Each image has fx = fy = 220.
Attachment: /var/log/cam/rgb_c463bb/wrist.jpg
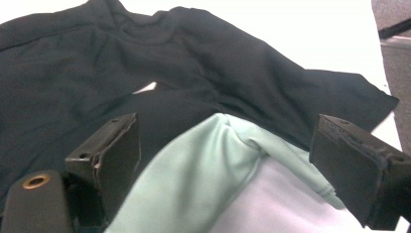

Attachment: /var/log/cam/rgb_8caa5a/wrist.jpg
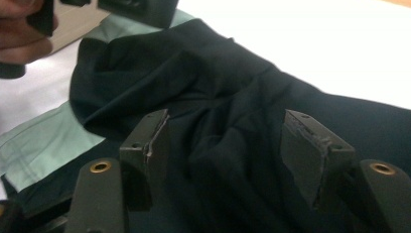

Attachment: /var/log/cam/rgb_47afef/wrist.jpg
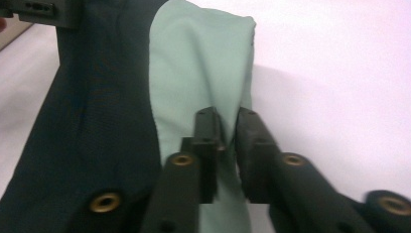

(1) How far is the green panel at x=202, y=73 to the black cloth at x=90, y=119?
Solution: 11.2 centimetres
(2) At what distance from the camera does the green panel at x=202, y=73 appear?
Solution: 12.3 centimetres
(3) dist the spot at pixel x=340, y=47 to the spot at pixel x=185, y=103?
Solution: 19.9 centimetres
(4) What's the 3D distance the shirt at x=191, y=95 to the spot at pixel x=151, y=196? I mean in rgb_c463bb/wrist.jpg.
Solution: 8.7 centimetres
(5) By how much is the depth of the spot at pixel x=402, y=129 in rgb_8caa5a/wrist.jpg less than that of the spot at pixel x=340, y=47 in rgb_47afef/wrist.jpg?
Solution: 7.6 centimetres
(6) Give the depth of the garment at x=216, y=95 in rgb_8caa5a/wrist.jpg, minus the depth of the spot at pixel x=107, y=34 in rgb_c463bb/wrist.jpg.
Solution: -5.5 centimetres
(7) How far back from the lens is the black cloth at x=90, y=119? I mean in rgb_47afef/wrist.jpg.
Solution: 18.0 centimetres
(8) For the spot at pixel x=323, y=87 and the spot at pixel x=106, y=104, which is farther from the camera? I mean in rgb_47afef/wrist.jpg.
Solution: the spot at pixel x=323, y=87
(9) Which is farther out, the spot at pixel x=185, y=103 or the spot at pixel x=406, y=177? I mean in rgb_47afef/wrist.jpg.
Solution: the spot at pixel x=406, y=177
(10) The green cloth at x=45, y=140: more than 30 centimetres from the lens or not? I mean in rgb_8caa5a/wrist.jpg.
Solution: no
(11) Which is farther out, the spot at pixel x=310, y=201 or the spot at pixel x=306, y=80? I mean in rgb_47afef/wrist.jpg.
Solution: the spot at pixel x=306, y=80
